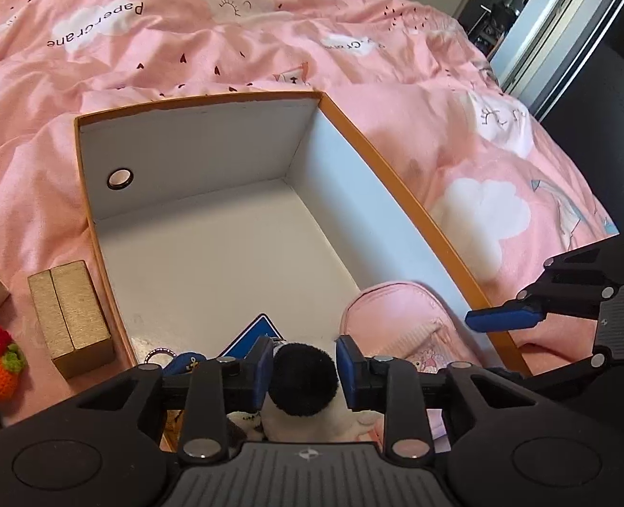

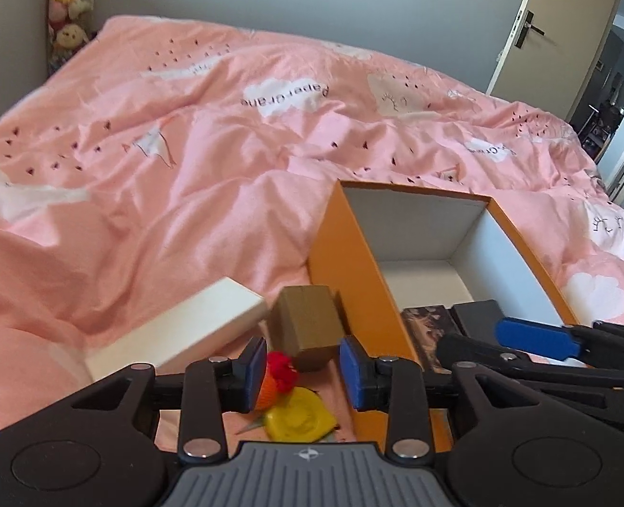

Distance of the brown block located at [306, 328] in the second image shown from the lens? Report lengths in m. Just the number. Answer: 0.275
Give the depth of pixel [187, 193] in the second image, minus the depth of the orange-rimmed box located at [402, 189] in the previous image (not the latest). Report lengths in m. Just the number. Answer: 0.125
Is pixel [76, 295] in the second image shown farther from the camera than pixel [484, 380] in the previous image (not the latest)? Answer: yes
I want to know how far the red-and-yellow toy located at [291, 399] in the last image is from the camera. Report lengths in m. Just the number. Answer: 0.272
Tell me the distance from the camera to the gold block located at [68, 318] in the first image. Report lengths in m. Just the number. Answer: 0.176
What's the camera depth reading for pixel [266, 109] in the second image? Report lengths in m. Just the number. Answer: 0.614
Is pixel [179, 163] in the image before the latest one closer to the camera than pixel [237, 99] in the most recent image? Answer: yes
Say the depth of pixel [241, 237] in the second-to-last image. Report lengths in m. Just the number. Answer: 0.323
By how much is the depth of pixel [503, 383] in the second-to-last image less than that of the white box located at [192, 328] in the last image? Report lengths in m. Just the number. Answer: 0.187
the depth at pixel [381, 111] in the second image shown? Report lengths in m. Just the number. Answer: 0.789
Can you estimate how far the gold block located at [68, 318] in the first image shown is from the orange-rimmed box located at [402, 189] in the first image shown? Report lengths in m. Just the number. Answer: 0.250
